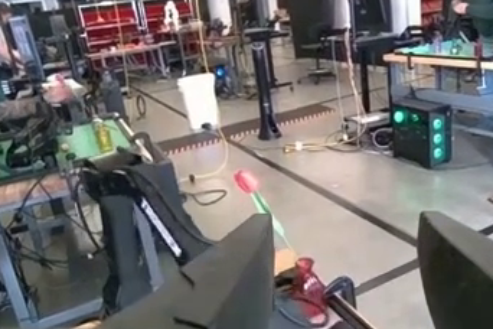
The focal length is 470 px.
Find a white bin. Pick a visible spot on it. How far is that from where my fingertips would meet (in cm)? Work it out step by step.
Where the fingertips would meet: at (340, 239), depth: about 10.9 cm
White bin: at (196, 84), depth: about 523.5 cm
Ahead = object depth - fingertip depth = 523.5 - 10.9 = 512.6 cm
Right of the fingertips: about -110.6 cm
Down from the fingertips: about -85.9 cm
Straight-line distance = sqrt(ahead^2 + right^2 + down^2) = sqrt(512.6^2 + (-110.6)^2 + (-85.9)^2) = 531.4 cm
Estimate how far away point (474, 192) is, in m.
3.223
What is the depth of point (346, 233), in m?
2.915
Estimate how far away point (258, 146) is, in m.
4.734
